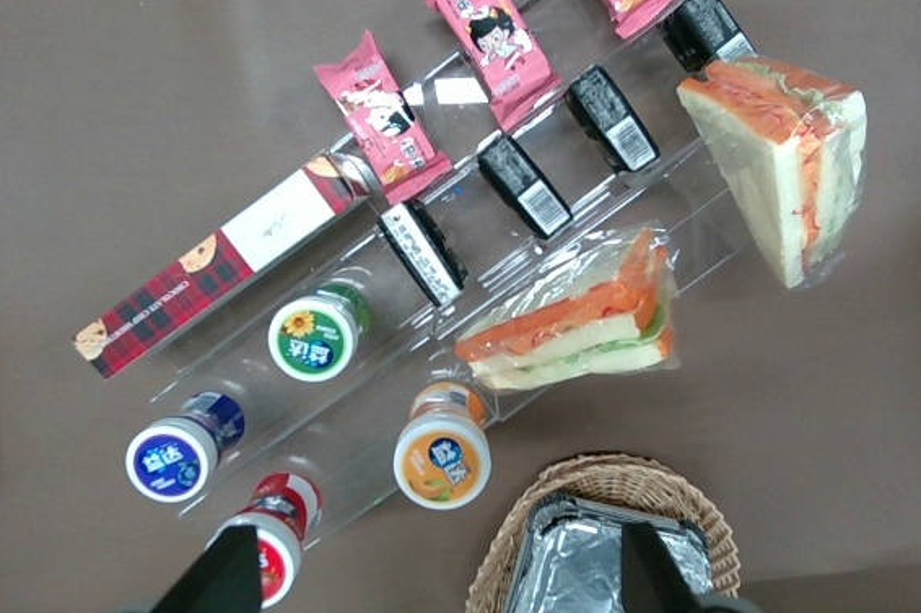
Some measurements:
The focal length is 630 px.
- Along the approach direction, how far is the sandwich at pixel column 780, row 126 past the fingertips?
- around 17.6 cm
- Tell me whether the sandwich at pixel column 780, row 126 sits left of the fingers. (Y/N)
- N
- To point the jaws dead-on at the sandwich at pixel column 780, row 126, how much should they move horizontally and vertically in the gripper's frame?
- 15.7 cm right and 12.7 cm up
